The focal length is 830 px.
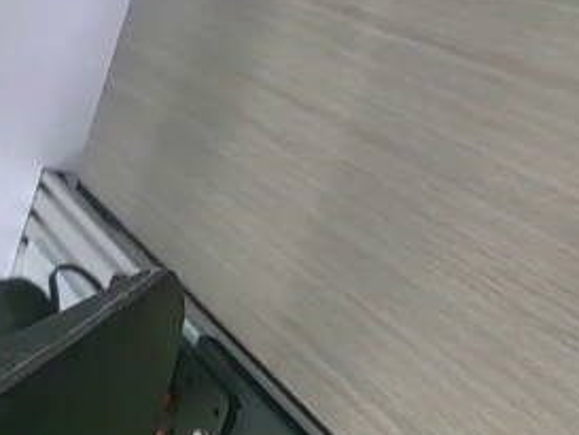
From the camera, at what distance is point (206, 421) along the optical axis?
0.574 m

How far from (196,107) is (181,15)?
0.292 feet

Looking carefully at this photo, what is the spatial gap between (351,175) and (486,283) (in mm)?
126

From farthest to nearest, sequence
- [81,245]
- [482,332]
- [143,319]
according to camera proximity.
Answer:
[81,245]
[482,332]
[143,319]

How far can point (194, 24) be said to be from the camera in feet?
2.210

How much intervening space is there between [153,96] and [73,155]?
0.200 m

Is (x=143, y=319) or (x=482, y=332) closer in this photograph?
(x=143, y=319)

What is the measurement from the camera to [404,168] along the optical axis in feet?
1.515

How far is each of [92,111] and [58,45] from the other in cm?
7.4

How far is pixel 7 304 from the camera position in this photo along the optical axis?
1.843 feet

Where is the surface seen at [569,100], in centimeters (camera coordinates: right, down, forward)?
(13.2, -5.5, 37.7)

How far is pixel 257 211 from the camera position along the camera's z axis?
0.572m

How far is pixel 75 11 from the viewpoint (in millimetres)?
817

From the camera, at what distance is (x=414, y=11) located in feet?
1.543

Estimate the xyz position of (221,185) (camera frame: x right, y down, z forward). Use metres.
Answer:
(-0.047, -0.023, 0.610)

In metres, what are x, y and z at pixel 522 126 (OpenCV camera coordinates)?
(0.115, -0.045, 0.398)

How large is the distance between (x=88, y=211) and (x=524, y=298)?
0.490 m

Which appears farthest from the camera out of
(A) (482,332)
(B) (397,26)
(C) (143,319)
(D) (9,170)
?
(D) (9,170)

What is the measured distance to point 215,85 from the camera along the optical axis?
635 mm

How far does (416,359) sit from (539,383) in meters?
0.080

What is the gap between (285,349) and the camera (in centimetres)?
52.7

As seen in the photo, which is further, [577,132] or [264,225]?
[264,225]

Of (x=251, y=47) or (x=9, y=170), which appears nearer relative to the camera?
(x=251, y=47)
